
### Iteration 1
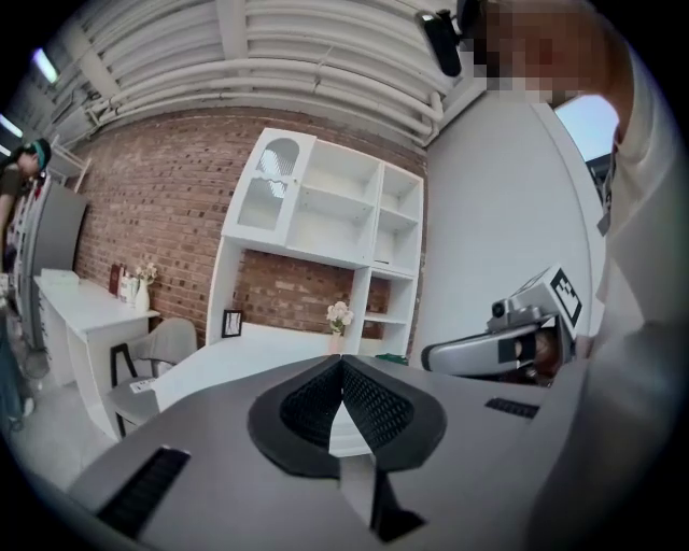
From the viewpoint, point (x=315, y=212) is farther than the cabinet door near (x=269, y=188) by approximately 29 cm.

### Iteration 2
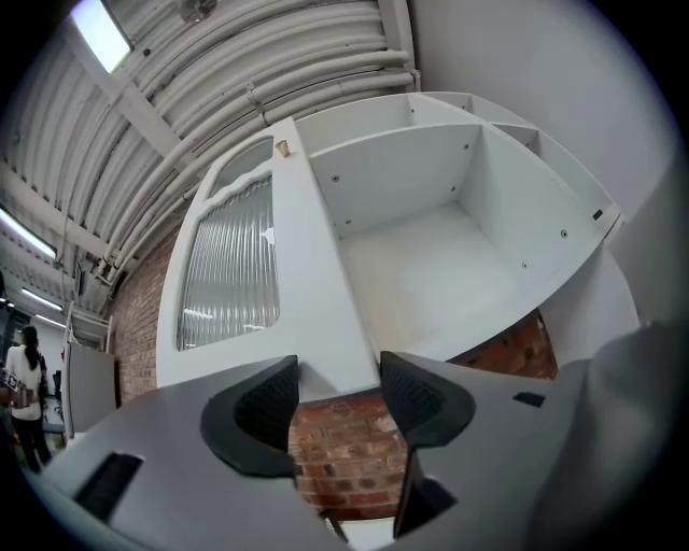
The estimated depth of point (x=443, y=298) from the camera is 33 cm.
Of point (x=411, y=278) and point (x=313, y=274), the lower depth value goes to point (x=313, y=274).
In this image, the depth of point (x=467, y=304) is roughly 31 cm.
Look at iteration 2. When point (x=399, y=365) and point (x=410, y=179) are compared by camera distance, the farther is point (x=410, y=179).

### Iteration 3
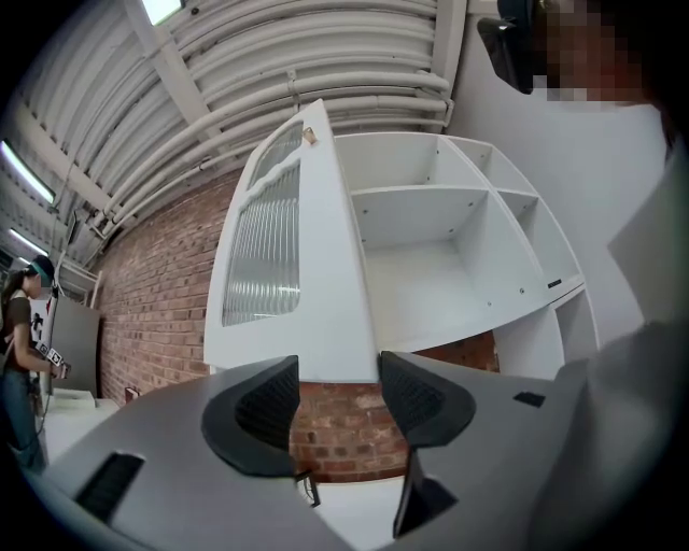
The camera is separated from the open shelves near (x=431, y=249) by 53 cm.
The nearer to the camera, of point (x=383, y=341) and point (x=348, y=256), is point (x=348, y=256).
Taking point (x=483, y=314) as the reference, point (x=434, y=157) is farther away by 9 cm.
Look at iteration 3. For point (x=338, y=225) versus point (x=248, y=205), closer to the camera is point (x=338, y=225).
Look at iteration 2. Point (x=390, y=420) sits 30 cm from the camera.
